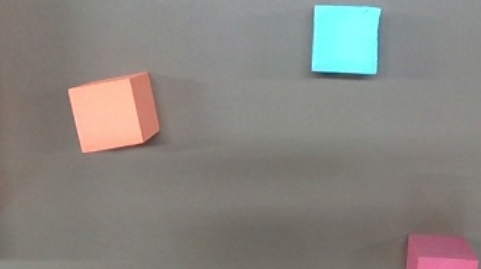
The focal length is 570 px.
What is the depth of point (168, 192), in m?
0.593
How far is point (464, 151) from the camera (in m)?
0.581
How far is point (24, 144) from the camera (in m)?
0.586
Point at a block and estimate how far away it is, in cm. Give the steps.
Location: (115, 115)
Opposite edges: (75, 120), (155, 105)
Size in the image = sqrt((155 - 75)^2 + (120 - 105)^2) = 81 px
Physical size ≈ 7.7 cm
Distance = focal length * physical size / size in the image = 570 * 7.7 / 81 = 54.2 cm
